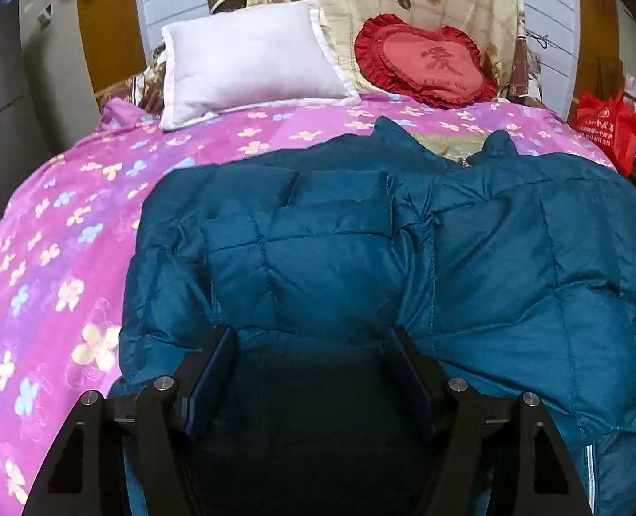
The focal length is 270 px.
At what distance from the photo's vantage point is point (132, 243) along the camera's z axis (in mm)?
204

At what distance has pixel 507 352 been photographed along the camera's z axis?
0.093 meters

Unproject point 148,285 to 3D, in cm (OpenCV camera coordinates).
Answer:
(-8.0, 1.3, 11.1)

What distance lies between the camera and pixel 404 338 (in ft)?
0.301

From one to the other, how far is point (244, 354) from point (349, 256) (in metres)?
0.061

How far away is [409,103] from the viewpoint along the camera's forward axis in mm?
604

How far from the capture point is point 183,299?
10.6 centimetres

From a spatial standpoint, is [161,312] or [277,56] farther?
[277,56]

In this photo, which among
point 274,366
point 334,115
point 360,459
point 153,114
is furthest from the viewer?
point 153,114

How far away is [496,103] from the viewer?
59.4 centimetres

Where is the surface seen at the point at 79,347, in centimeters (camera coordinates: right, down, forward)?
(-16.5, 6.1, 12.8)

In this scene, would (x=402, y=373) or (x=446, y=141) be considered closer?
(x=402, y=373)

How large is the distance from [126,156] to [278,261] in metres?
0.446

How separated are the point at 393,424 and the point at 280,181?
0.149 m

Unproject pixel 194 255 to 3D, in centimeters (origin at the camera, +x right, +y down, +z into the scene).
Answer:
(-5.8, -0.1, 12.1)

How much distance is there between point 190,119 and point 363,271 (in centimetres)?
50.8

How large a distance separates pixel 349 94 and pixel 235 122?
27.6cm

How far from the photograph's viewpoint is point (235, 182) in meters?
0.164

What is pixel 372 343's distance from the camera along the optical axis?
110 mm

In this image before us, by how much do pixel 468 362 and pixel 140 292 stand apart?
0.151 m

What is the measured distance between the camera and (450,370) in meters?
0.099

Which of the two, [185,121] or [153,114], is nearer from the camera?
[185,121]

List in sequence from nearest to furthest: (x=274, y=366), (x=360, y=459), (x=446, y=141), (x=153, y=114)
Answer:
(x=360, y=459) < (x=274, y=366) < (x=446, y=141) < (x=153, y=114)
